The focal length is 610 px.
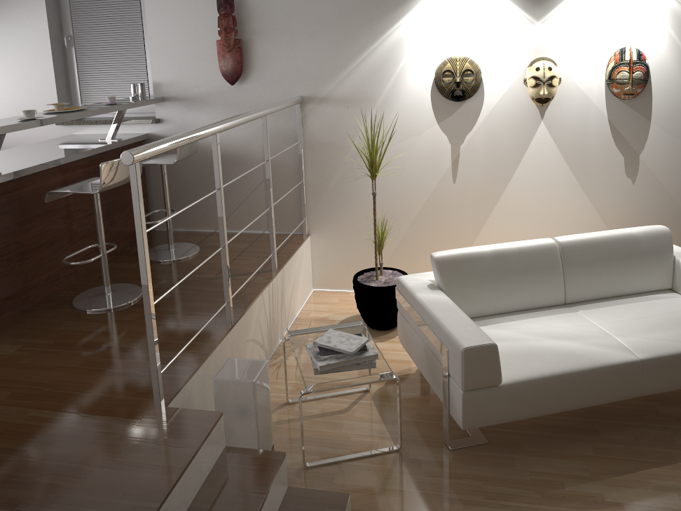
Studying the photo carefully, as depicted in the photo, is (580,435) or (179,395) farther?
(580,435)

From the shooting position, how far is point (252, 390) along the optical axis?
270 centimetres

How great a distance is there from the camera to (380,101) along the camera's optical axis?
14.0ft

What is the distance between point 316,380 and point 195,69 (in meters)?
2.71

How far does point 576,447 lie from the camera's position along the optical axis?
2.97 meters

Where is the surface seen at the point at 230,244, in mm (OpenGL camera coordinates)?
(-808, 81, -4530)

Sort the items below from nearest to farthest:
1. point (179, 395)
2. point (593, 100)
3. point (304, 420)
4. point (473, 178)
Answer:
point (179, 395) → point (304, 420) → point (593, 100) → point (473, 178)

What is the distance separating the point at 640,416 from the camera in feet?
10.4

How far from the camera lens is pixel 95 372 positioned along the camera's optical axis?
2870 millimetres

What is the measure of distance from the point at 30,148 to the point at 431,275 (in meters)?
2.85

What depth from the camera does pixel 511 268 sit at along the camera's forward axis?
132 inches

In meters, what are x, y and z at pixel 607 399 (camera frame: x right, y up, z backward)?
(1.22, -0.64, -2.93)

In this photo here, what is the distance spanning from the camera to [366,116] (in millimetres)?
4310

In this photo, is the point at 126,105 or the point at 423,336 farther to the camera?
the point at 126,105

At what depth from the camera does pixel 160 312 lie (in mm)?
3460

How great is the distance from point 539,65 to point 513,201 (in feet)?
3.15

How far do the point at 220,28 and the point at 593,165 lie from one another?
276 centimetres

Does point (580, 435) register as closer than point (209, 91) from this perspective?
Yes

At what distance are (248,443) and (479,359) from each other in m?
1.05

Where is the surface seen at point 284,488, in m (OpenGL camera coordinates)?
(-0.22, -0.89, -2.53)

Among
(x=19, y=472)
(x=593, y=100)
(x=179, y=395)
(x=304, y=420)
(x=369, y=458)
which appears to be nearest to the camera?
(x=19, y=472)

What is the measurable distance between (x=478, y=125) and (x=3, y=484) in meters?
3.31

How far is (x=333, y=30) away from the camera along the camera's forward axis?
4151mm
